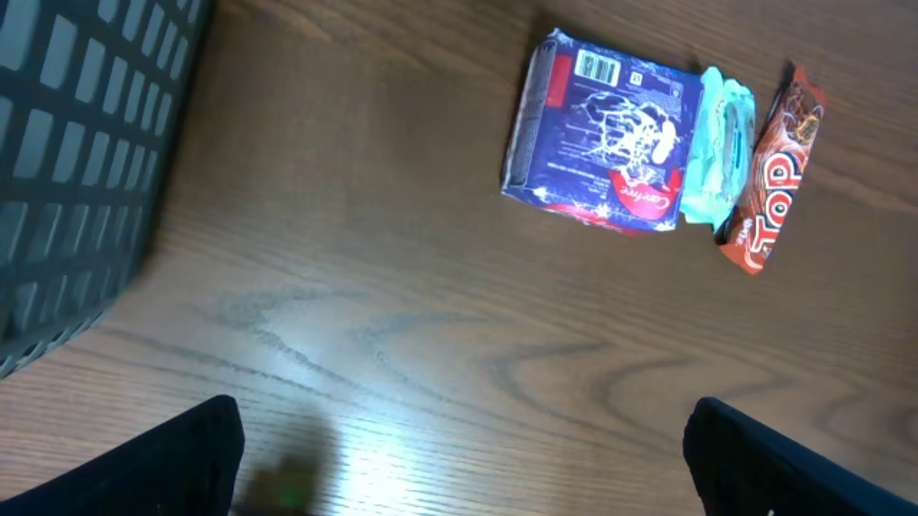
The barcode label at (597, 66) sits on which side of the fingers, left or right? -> Confirmed: right.
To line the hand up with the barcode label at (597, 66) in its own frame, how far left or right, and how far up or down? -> Move the gripper 0.095 metres to the right and 0.050 metres up.
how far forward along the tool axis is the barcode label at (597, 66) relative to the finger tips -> 0.283 metres or so.
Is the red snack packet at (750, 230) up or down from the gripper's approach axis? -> Move the gripper down.
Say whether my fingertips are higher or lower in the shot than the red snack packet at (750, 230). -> The fingertips are lower in the shot.
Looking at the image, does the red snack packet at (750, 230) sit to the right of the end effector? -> Yes
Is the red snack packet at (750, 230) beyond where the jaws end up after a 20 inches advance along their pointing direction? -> No
